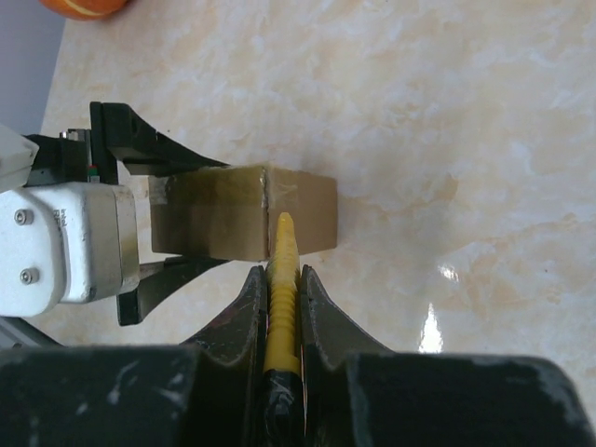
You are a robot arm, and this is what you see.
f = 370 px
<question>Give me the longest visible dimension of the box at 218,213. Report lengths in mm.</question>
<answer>Roughly 149 millimetres at its longest.</answer>
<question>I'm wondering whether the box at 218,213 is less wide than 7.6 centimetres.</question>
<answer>yes</answer>
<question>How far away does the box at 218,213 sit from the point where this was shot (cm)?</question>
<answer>It's 24.6 centimetres away.</answer>
